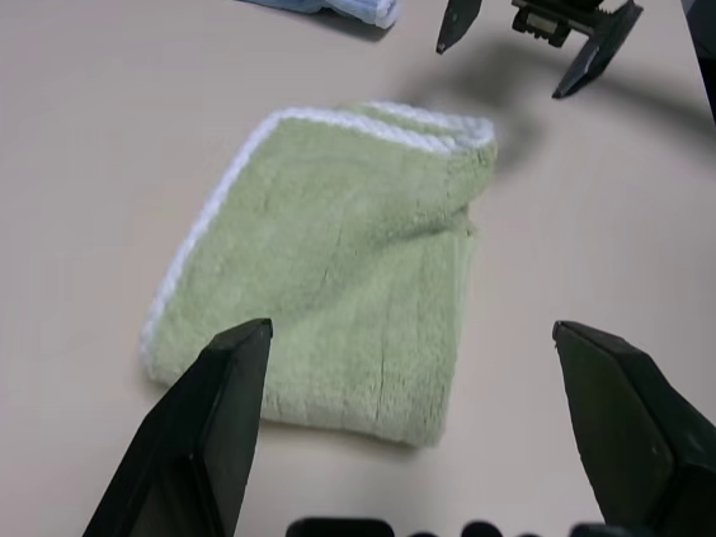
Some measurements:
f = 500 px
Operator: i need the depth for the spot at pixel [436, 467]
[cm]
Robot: 22.2 centimeters, roughly.
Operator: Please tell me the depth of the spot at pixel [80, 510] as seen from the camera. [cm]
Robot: Somewhere near 19.9 centimeters.
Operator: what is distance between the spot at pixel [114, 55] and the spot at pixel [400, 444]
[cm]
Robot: Best guess: 38.6 centimeters.
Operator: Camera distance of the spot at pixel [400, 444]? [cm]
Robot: 22.7 centimeters or so.
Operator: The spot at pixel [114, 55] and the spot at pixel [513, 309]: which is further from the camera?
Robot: The spot at pixel [114, 55] is further away.
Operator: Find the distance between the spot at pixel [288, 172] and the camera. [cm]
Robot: It's 27.2 centimeters away.
